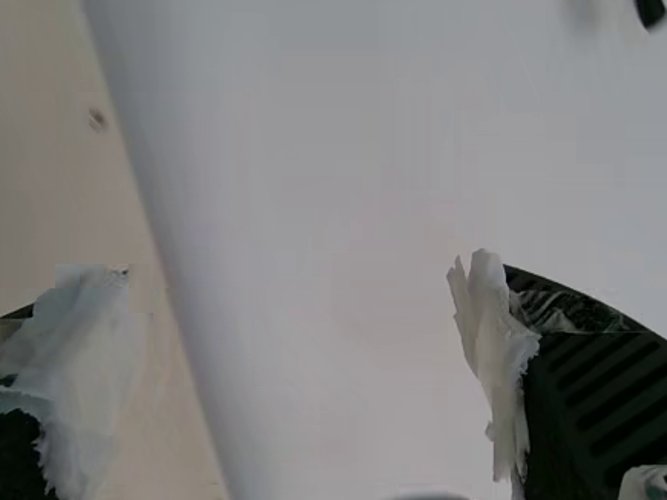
Give the depth of the surface at (488,164) relative to the camera. Give it in cm. Digits only. Answer: 40.9
Give an estimate of the distance between the surface at (361,344) and the surface at (275,454). Give it in cm. Digits only. Answer: 20.3
What's the camera depth reading for the surface at (361,344) (cm)? Digits only. Answer: 53.6
How far away does the surface at (275,454) sit from the point where this was shot (cm)? Digits only. Answer: 65.4
between the surface at (626,339) and the surface at (59,103) which is further from camera Answer: surface at (59,103)
Distance between the surface at (488,164) and the surface at (617,227) please
Give it in cm. Digits only. Answer: 10.6
